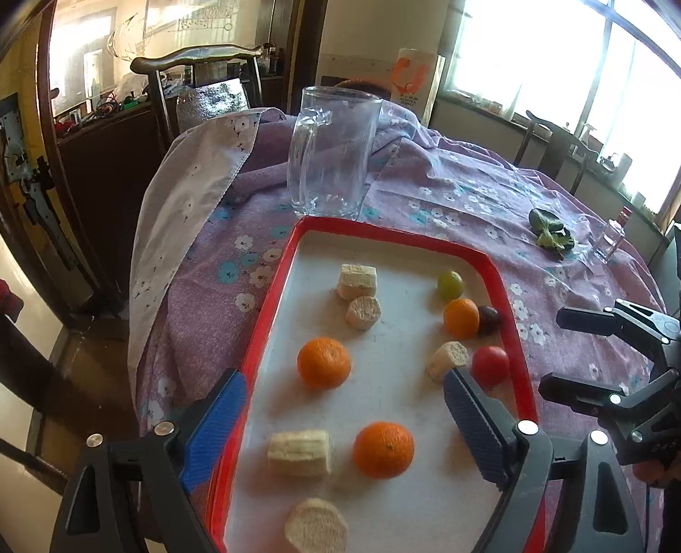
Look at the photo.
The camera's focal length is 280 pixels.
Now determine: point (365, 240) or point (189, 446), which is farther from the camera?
point (365, 240)
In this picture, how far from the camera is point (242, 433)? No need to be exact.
14 centimetres
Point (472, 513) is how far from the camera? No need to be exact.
12 centimetres
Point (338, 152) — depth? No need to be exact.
26 centimetres
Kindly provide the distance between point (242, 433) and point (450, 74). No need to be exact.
185 centimetres
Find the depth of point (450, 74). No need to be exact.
125 centimetres
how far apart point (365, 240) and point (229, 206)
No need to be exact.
19 centimetres
